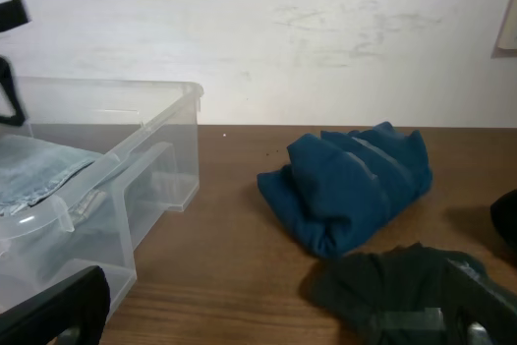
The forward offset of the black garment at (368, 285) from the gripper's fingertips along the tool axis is 12.2 cm.
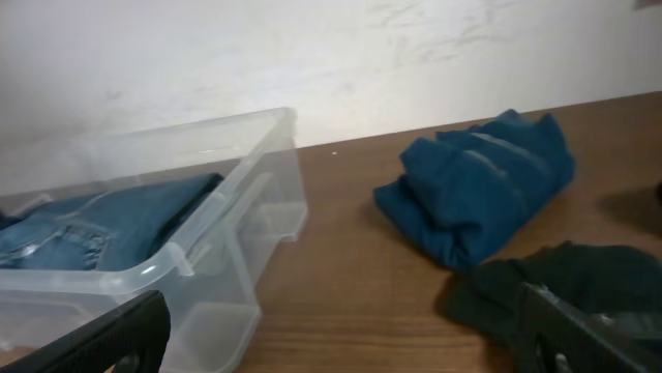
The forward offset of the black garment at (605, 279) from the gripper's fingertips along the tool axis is 10.9 cm.
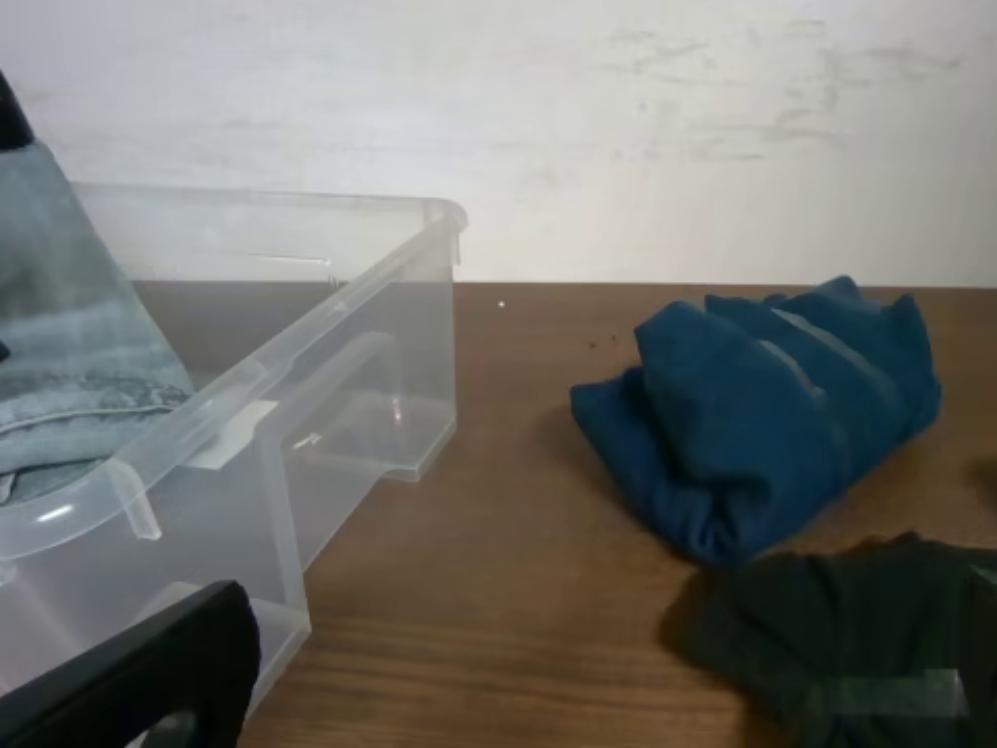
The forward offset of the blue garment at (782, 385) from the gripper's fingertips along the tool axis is 20.4 cm.
